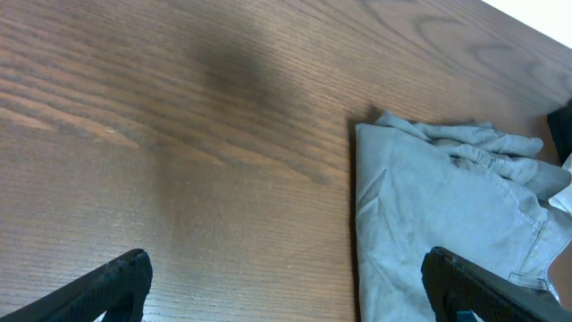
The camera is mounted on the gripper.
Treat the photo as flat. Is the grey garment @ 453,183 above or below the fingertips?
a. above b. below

a. above

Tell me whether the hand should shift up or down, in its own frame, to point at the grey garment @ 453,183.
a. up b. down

b. down

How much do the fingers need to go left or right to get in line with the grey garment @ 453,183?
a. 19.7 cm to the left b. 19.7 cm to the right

b. 19.7 cm to the right

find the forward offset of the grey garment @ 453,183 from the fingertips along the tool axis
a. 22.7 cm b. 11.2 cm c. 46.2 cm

a. 22.7 cm

